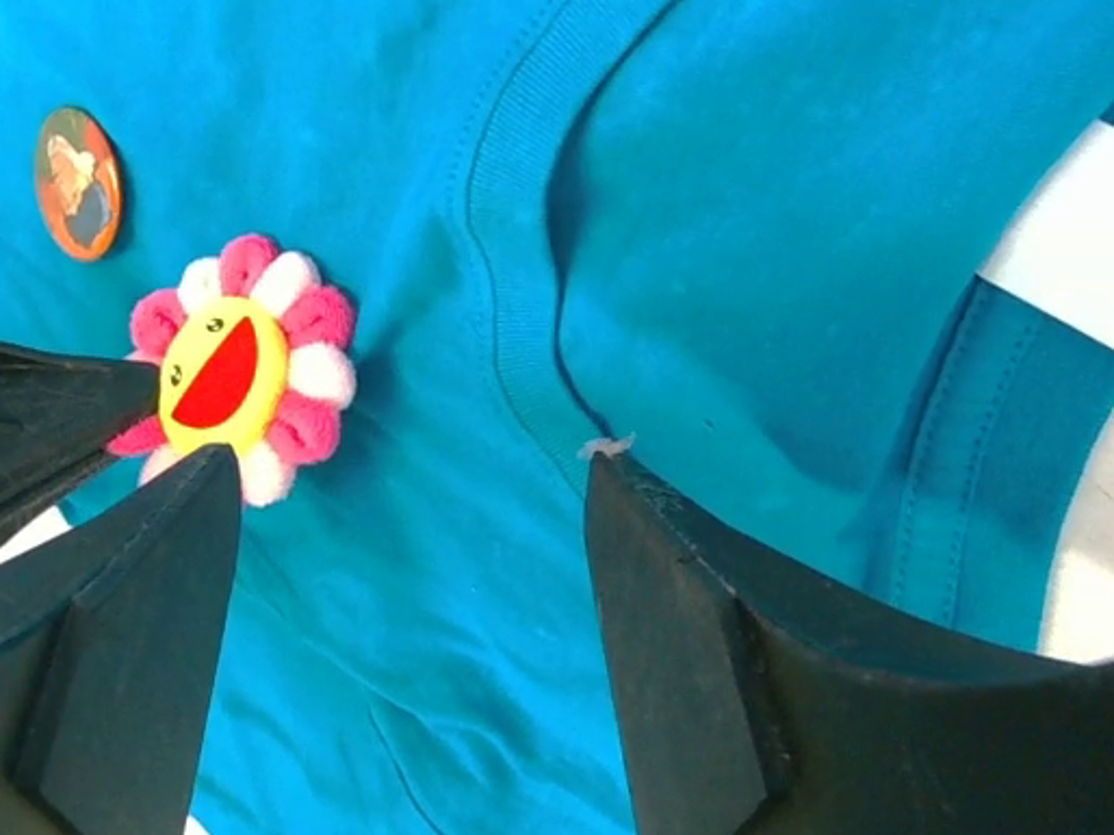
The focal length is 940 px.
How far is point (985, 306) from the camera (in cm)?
13.9
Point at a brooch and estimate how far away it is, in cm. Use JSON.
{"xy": [245, 367], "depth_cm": 21.9}
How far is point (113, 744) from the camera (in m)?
0.089
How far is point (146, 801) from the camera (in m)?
0.100
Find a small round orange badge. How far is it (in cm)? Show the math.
Position in the image: (76, 181)
Endpoints: (80, 109), (80, 261)
Apparent size = 261 - 109 = 152 px
Actual size ≈ 4.3 cm
Depth = focal length * actual size / apparent size = 940 * 4.3 / 152 = 26.6 cm
